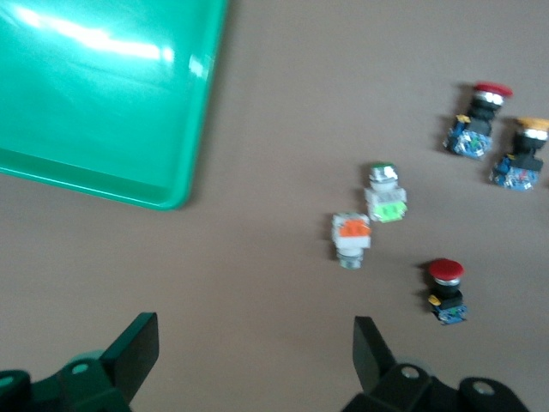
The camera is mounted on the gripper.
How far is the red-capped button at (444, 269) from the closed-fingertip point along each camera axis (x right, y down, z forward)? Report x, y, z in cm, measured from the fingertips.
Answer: (21.4, 1.1, 23.8)
